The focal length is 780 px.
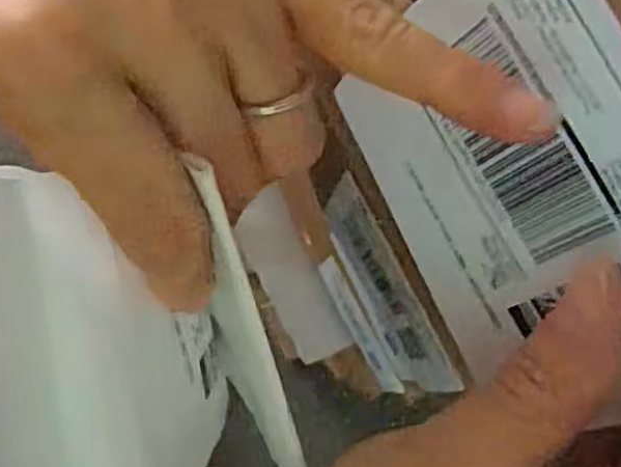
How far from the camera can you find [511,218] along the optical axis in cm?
17.3

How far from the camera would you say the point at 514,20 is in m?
0.155

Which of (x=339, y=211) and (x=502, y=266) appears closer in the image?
(x=502, y=266)

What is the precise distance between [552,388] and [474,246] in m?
0.040

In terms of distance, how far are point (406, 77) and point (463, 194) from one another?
39 mm

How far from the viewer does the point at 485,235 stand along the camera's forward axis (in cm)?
17.8

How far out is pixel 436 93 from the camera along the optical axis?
0.150m

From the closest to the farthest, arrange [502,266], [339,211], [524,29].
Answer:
[524,29] → [502,266] → [339,211]

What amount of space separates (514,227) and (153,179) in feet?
0.259

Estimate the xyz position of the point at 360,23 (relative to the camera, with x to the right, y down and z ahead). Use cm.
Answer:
(1.0, -4.0, 14.9)

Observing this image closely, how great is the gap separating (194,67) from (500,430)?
92 millimetres

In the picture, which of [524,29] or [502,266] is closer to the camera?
[524,29]

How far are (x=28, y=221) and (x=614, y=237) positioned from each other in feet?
0.386

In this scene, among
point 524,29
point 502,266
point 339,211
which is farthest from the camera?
point 339,211

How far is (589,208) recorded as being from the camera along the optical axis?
159 mm

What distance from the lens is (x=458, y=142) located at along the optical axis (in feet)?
0.577

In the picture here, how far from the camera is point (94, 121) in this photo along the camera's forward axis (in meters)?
0.136

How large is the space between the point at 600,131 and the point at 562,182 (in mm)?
16

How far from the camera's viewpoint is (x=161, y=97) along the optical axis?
0.145m

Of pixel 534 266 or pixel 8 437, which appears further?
pixel 8 437

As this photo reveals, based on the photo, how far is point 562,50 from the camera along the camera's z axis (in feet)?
0.489

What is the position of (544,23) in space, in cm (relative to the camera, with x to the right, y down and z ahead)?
(4.5, -4.0, 15.0)

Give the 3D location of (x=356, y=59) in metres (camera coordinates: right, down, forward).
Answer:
(0.009, -0.034, 0.153)
